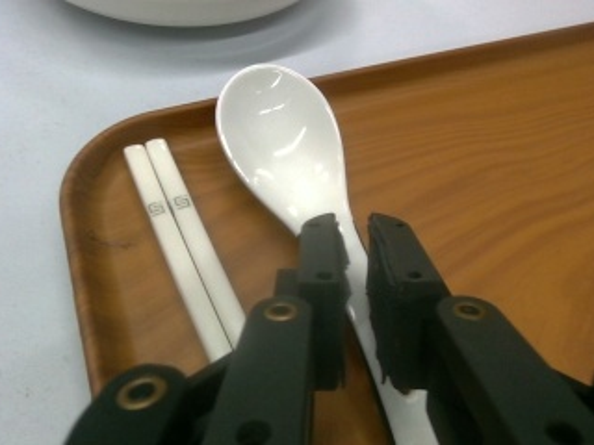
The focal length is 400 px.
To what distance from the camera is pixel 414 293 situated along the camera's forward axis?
0.238ft

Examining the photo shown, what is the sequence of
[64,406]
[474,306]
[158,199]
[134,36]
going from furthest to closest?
1. [134,36]
2. [158,199]
3. [64,406]
4. [474,306]

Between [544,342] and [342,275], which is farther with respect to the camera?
[544,342]

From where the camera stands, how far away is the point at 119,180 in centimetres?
13.8

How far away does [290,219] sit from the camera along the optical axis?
115 millimetres

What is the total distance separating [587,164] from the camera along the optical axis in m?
0.166

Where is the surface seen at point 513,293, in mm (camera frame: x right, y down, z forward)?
(71, 23, 128)

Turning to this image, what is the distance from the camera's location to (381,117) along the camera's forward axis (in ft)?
0.551

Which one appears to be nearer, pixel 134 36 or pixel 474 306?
pixel 474 306

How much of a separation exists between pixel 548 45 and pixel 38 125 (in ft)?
0.805

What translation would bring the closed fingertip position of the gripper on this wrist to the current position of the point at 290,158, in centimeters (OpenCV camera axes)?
(-1.7, -2.7, 1.8)

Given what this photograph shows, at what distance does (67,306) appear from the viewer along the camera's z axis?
0.388 feet

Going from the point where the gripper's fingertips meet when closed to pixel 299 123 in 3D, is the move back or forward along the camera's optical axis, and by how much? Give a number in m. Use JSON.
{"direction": "forward", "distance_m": 0.024}

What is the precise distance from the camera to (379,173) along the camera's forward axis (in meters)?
0.151

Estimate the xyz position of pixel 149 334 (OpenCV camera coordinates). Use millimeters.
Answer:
(-40, 31, 111)

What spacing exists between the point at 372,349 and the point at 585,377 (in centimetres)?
7.4

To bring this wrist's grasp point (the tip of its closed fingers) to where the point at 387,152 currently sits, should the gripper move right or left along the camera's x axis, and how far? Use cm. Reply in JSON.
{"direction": "right", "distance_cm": 2.1}

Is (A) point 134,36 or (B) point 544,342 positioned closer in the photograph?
(B) point 544,342

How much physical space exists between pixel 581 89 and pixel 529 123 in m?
0.048

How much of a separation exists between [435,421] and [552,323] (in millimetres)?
79

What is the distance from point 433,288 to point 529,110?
15.2 centimetres

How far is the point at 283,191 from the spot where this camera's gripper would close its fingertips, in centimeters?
2.6

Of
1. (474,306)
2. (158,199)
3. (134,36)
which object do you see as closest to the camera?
(474,306)

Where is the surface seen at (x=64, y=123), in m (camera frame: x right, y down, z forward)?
(-0.090, -0.038, 0.157)

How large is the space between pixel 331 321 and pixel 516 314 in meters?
0.082

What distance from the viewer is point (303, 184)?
124 millimetres

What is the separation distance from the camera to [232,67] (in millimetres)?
185
